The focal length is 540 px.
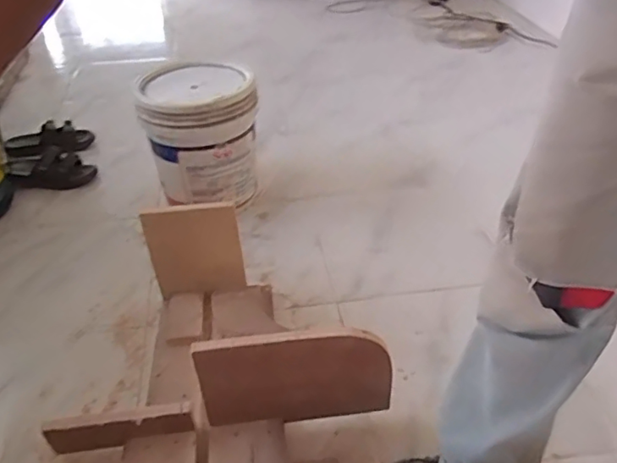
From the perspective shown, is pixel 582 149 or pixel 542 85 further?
pixel 542 85

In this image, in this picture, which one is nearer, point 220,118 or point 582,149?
point 582,149

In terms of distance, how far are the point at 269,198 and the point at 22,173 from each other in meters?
0.707

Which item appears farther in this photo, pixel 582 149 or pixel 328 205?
pixel 328 205

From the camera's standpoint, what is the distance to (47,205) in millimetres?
1449

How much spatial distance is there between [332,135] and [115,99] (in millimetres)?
753

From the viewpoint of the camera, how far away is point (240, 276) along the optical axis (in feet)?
3.744

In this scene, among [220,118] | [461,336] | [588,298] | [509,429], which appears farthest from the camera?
[220,118]

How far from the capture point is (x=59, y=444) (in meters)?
0.848

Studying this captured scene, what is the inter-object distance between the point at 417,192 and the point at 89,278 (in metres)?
0.859

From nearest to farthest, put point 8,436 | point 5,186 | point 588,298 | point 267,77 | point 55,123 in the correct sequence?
point 588,298, point 8,436, point 5,186, point 55,123, point 267,77

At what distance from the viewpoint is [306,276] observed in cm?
125.2

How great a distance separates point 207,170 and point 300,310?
1.391ft

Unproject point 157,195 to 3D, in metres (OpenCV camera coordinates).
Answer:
(-0.424, -0.102, 1.516)

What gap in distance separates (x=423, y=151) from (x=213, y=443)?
1156 millimetres

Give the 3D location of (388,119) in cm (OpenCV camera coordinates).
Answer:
(27.9, -38.8, 190.6)

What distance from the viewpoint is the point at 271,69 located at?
7.388ft

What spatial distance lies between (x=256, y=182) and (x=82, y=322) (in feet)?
1.933

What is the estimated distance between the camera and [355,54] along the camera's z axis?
2.465m

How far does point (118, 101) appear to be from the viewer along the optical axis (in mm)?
1851

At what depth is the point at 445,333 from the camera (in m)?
1.099

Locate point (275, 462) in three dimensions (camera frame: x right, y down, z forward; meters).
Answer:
(-0.052, 0.363, 0.846)

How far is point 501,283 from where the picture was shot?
68.1 centimetres
